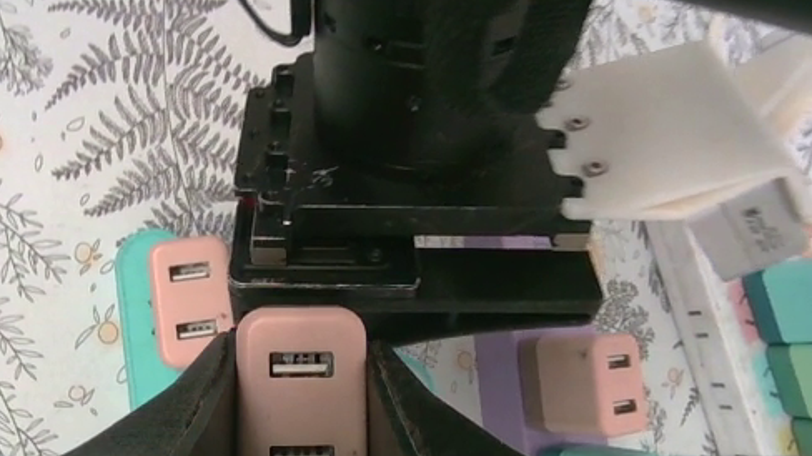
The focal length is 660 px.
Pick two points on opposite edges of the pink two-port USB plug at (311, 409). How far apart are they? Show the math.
Real size: about 1.9 cm
Edges: (238, 411), (366, 409)
Apparent size = sqrt((366 - 238)^2 + (411 - 409)^2) = 128 px
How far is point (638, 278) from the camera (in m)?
0.372
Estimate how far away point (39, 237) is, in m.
0.261
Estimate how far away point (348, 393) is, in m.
0.106
